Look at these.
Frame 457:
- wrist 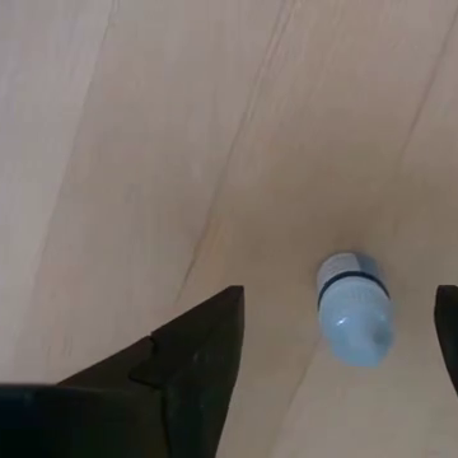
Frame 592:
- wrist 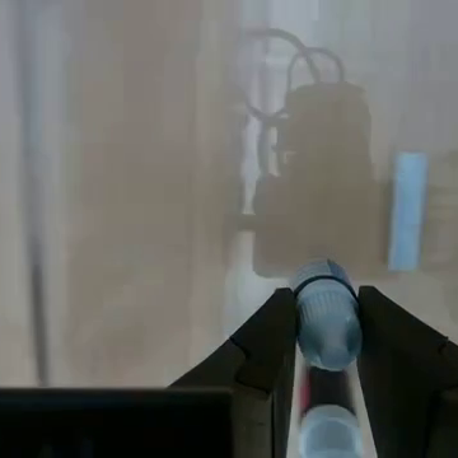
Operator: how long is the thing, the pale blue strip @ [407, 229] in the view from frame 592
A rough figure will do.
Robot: 4 centimetres
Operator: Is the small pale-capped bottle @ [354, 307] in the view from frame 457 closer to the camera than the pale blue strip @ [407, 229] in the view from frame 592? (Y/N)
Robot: Y
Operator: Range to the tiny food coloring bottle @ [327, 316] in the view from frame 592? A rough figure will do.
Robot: 9 centimetres
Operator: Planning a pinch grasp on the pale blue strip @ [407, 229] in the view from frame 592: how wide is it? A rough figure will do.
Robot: 1 centimetre
